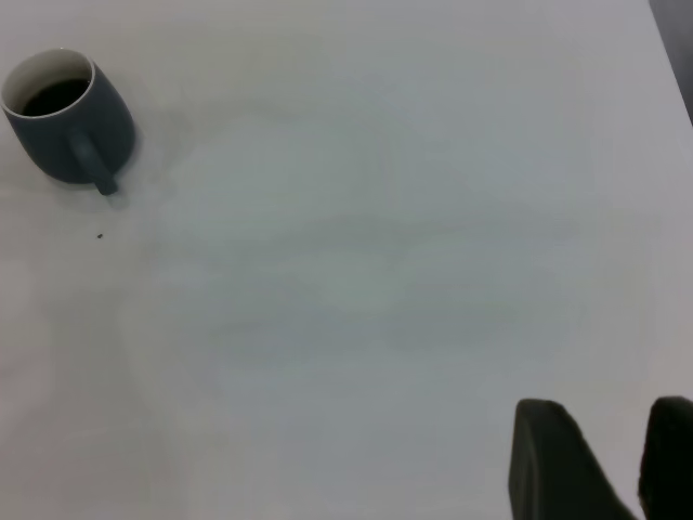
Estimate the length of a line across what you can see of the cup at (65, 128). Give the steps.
Real span ≈ 8.9 cm
Opposite edges: (28, 154), (117, 94)
Span in the image = √((117 - 28)² + (154 - 94)²) = 107 px
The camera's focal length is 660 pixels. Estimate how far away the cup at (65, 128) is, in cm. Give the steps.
Depth = focal length · real span / span in the image = 660 · 8.9 / 107 = 54.9 cm
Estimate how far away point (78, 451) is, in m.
0.476
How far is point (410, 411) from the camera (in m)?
0.482
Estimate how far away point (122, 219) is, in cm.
57.6
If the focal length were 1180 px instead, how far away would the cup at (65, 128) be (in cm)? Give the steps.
Depth = focal length · real span / span in the image = 1180 · 8.9 / 107 = 98.1 cm
